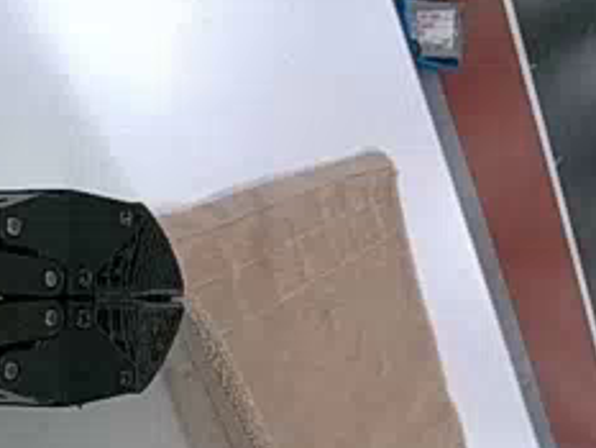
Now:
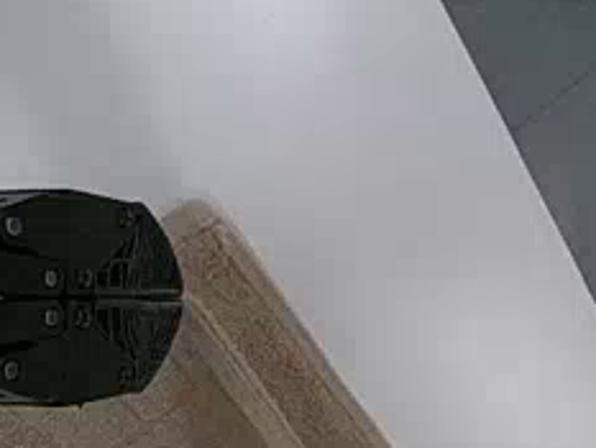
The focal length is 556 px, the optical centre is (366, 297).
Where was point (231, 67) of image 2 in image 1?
[288, 58]
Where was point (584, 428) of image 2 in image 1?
[478, 376]
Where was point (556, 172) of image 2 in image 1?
hidden
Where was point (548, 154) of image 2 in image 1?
hidden
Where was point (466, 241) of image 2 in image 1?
[417, 223]
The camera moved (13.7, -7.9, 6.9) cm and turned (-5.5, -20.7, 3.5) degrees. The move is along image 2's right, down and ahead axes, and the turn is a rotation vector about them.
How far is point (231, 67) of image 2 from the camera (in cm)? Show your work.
Same point in image 1: (288, 58)
Lens distortion: small
Corrected for the turn = (288, 58) rotated by (5.5, 20.7, -3.5) degrees = (475, -12)
Disparity in x = 475 - 231 = 244 px
Pixels from centre = 475 - 366 = 109 px
Depth = (focal length * move right - pixels from centre * move ahead) / disparity = (556 * 13.7 - 109 * 6.9) / 244 = (7617.2 - 752.1) / 244 = 6865.1 / 244 = 28.1 cm
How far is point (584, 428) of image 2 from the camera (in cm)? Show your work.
Same point in image 1: (478, 376)
Lens distortion: small
Corrected for the turn = (478, 376) rotated by (5.5, 20.7, -3.5) degrees = (716, 315)
Disparity in x = 716 - 584 = 132 px
Pixels from centre = 716 - 366 = 350 px
Depth = (focal length * move right - pixels from centre * move ahead) / disparity = (556 * 13.7 - 350 * 6.9) / 132 = (7617.2 - 2415) / 132 = 5202.2 / 132 = 39.4 cm
